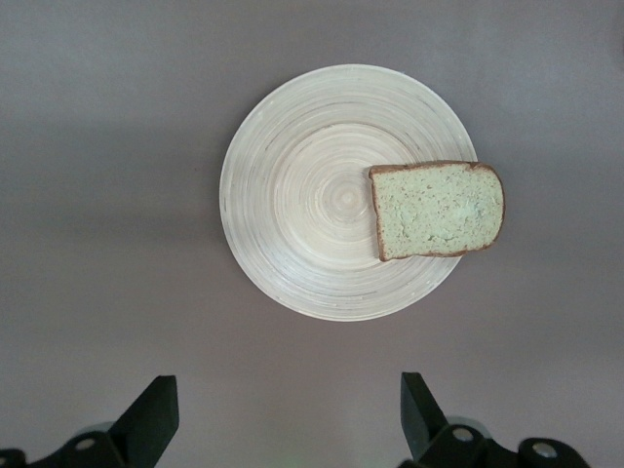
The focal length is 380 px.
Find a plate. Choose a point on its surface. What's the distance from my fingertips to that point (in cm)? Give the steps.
Where the fingertips would meet: pixel (291, 381), depth: about 16.4 cm
Plate: pixel (312, 195), depth: about 46.2 cm
Forward = object depth - fingertip depth = 46.2 - 16.4 = 29.8 cm
Right of the fingertips: about 0.7 cm
Down from the fingertips: about -11.4 cm
Straight-line distance = sqrt(forward^2 + right^2 + down^2) = sqrt(29.8^2 + 0.7^2 + (-11.4)^2) = 31.9 cm
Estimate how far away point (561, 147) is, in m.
0.457
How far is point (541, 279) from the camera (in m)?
0.517
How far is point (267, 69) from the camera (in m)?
0.422
